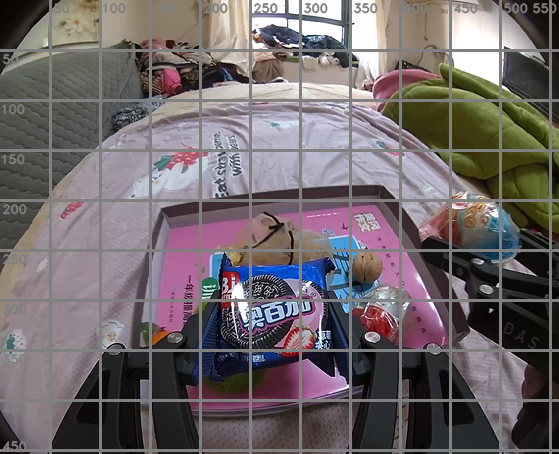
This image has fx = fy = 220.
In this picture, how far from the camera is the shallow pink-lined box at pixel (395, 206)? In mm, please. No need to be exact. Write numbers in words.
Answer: two hundred fifty millimetres
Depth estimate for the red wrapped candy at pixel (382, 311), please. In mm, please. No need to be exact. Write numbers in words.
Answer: one hundred thirty-four millimetres
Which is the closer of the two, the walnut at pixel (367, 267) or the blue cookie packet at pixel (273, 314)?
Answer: the blue cookie packet
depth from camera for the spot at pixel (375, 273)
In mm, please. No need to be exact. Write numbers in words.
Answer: one hundred eighty-nine millimetres
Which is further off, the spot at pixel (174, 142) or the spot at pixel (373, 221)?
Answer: the spot at pixel (174, 142)
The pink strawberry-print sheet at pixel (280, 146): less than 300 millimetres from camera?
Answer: nope
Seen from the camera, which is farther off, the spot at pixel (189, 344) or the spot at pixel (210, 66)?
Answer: the spot at pixel (210, 66)
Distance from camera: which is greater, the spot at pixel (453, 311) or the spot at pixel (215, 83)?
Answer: the spot at pixel (215, 83)
